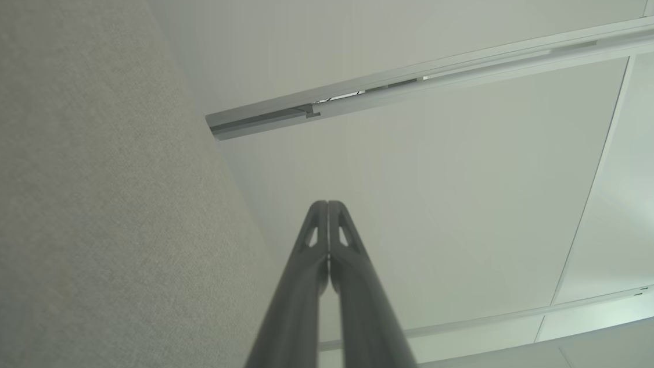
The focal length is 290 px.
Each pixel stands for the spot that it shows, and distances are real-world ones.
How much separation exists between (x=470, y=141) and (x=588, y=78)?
268 millimetres

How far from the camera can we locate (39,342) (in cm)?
13.5

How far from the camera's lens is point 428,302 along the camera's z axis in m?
0.98

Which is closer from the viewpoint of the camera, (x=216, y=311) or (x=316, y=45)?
(x=216, y=311)

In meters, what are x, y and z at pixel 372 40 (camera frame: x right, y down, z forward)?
(0.087, -0.278, 0.539)

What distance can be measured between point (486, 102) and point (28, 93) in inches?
27.39

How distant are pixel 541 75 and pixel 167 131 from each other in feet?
2.22

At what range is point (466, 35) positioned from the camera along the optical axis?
1.734ft

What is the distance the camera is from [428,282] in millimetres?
926

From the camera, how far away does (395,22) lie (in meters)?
0.52

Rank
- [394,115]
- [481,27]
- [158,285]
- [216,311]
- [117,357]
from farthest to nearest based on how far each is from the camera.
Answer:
1. [394,115]
2. [481,27]
3. [216,311]
4. [158,285]
5. [117,357]

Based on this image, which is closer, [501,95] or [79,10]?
[79,10]

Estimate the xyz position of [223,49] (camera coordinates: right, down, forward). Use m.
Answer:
(-0.202, -0.264, 0.548)

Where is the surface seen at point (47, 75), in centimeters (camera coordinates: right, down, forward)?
(-16.4, -6.3, 15.9)

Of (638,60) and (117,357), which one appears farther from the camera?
(638,60)

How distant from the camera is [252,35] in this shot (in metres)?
0.53

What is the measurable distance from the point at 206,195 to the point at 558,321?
1250mm

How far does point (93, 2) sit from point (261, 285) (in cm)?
36.6

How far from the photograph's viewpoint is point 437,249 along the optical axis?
846 mm

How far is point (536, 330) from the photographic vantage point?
1.02 meters

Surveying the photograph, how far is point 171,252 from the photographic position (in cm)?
24.1

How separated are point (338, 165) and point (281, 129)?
16.2 cm

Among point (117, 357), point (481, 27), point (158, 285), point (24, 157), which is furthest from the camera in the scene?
point (481, 27)
